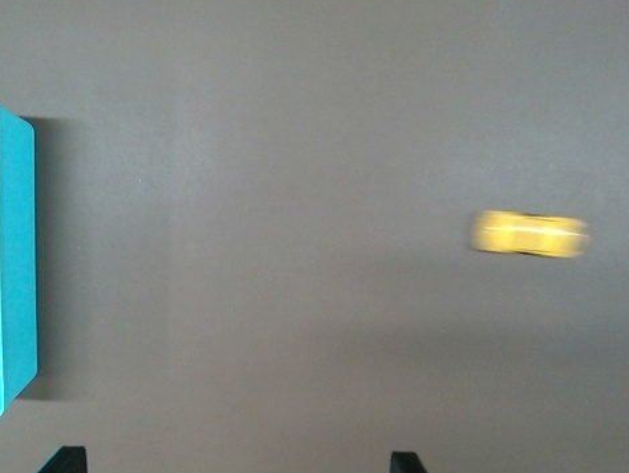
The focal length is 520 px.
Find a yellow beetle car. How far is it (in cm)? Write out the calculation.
Pixel: (502, 233)
Edges: (474, 229), (588, 239)
Size in the image = √((588 − 474)² + (239 − 229)²) = 114 px
True size ≈ 13.6 cm
Distance from the camera = focal length × true size ÷ size in the image = 520 × 13.6 ÷ 114 = 62.0 cm
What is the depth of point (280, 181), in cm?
58.9
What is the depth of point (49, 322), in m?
0.614
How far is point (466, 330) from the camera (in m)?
0.616
